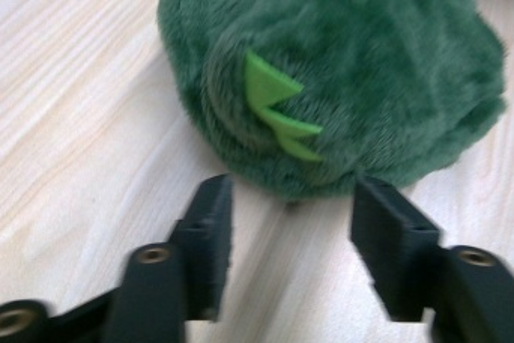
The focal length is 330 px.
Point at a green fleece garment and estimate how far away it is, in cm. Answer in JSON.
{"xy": [387, 65], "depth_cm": 11.6}
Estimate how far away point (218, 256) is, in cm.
7.7
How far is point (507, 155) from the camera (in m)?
0.18
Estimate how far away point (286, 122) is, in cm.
11.5
